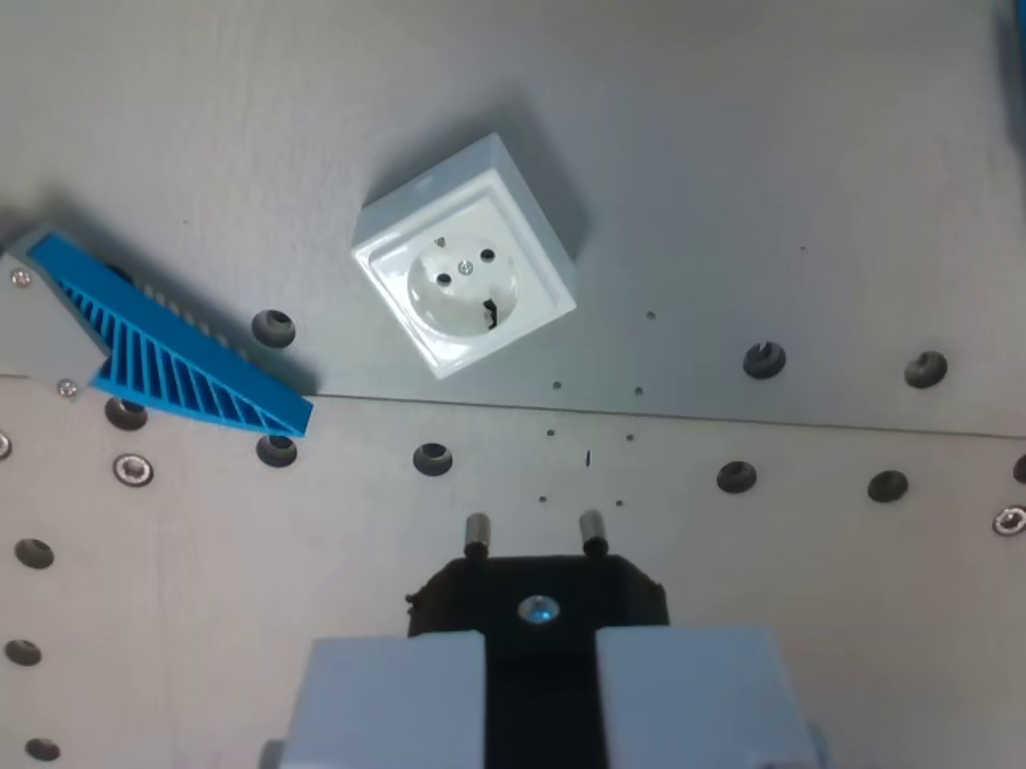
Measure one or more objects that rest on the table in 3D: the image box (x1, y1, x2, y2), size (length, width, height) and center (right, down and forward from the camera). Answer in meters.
white power socket: [353, 135, 576, 378]; [0.062, 0.062, 0.052]; [-0.016, -0.051, 0.368] m

